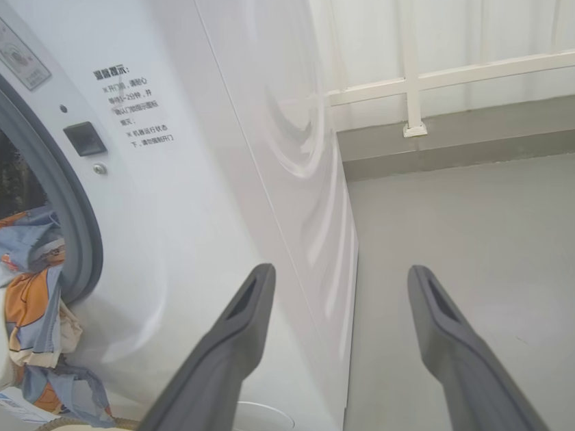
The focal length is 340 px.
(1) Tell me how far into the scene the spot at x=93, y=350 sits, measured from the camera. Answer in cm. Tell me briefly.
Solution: Looks like 41.0 centimetres.
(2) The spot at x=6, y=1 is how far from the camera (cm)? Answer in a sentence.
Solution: Its depth is about 18.3 centimetres.
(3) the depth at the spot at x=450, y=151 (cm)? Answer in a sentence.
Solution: The depth is 90.3 centimetres.
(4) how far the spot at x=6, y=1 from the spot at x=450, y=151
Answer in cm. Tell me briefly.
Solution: Best guess: 94.6 centimetres.
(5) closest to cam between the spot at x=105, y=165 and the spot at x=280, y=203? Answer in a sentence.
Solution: The nearer one is the spot at x=105, y=165.
